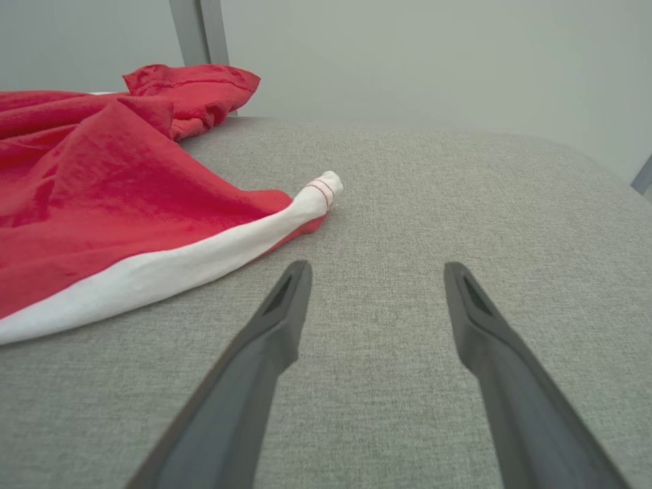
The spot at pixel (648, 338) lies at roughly 16 centimetres from the camera.
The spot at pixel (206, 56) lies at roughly 60 centimetres from the camera.
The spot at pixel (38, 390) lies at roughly 15 centimetres from the camera.
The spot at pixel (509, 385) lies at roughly 6 centimetres from the camera.
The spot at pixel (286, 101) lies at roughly 64 centimetres from the camera.
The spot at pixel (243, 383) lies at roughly 7 centimetres from the camera.
